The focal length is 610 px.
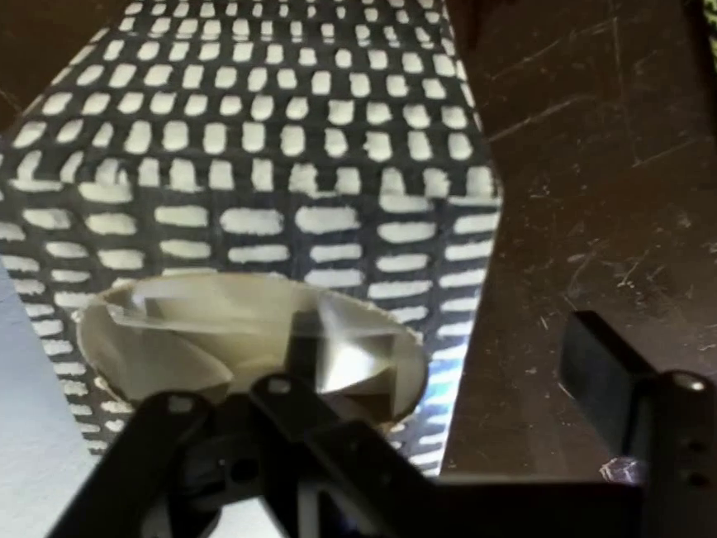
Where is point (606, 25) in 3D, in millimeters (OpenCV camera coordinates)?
(91, -90, 227)

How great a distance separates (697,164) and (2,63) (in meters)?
0.289

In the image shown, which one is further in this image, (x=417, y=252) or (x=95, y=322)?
(x=95, y=322)

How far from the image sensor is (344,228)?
0.122 m

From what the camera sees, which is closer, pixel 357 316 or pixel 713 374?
pixel 357 316

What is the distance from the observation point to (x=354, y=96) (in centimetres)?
14.3

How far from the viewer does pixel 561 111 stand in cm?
24.9

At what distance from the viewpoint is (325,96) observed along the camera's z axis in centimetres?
14.3

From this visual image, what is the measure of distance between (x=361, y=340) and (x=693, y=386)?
70mm

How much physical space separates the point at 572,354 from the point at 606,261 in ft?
0.511

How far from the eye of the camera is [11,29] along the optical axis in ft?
0.743

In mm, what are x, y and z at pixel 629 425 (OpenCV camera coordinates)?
(58, 34, 133)

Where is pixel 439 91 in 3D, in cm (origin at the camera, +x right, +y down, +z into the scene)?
(2.0, -4.3, 14.8)

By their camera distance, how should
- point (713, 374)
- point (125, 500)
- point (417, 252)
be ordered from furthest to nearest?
point (713, 374) → point (417, 252) → point (125, 500)

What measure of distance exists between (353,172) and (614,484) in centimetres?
7.1

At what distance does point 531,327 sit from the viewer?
1.084 feet

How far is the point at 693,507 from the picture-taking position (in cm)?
8.2

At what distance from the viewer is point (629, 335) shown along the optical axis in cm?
33.3

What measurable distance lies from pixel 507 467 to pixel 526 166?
9.29 inches

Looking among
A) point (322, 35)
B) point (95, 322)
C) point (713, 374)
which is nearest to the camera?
point (95, 322)

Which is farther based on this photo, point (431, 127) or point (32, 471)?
point (32, 471)

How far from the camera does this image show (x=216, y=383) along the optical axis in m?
0.161

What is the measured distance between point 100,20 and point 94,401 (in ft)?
0.474
